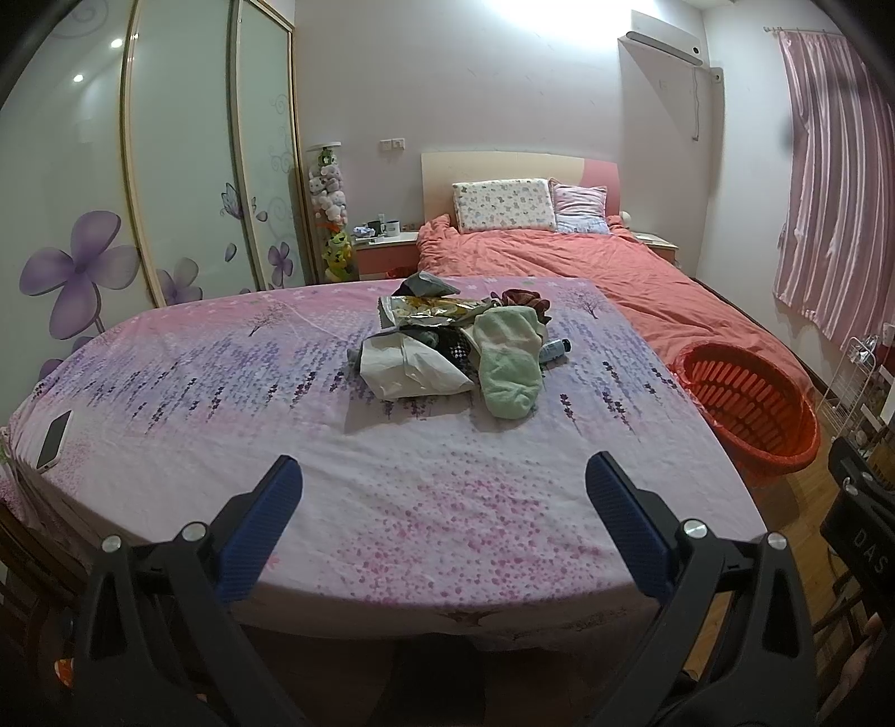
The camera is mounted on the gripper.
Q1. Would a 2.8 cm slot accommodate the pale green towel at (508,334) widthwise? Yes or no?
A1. no

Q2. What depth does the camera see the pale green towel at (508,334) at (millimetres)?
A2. about 344 mm

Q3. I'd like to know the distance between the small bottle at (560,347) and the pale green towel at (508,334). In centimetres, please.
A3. about 8.7 cm

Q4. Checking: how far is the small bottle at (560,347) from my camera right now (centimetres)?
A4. about 39.1 cm

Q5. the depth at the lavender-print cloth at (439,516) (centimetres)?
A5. about 23.3 cm

